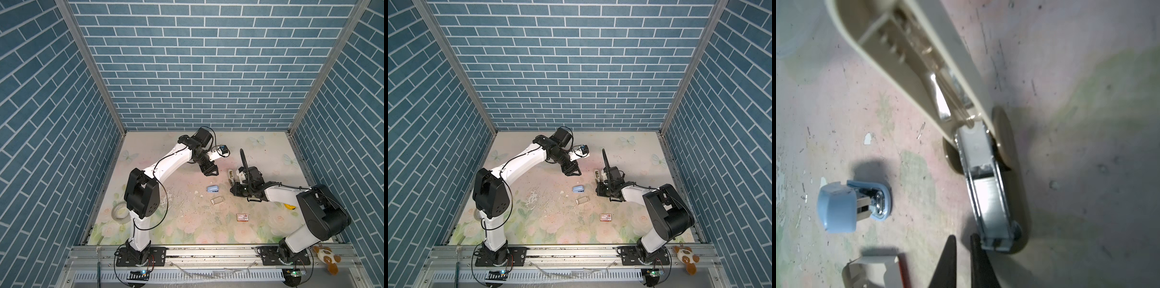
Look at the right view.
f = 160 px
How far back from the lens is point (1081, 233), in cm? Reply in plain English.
Point (1081, 233) sits 7.3 centimeters from the camera.
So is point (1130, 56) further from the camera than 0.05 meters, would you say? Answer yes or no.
yes
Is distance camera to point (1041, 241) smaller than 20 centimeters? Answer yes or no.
yes
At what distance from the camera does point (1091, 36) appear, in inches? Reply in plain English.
Point (1091, 36) appears at a camera distance of 2.9 inches.
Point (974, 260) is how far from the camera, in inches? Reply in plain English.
The estimated depth of point (974, 260) from the camera is 2.9 inches.
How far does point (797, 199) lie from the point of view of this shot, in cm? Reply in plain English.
The z-distance from the camera to point (797, 199) is 21.5 centimeters.
